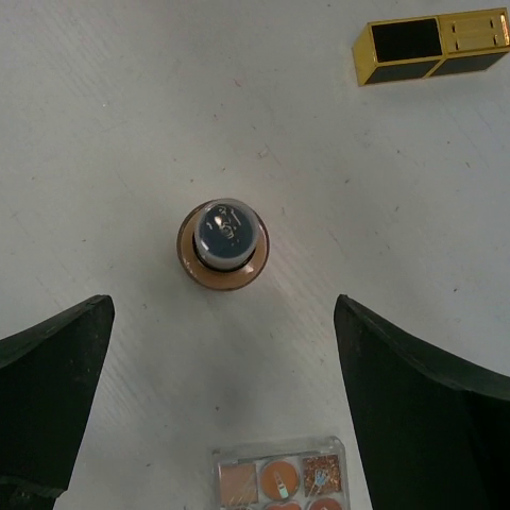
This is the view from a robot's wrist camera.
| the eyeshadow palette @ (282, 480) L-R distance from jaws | 28 mm right |
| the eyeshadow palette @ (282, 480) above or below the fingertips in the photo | below |
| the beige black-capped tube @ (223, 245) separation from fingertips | 36 mm |
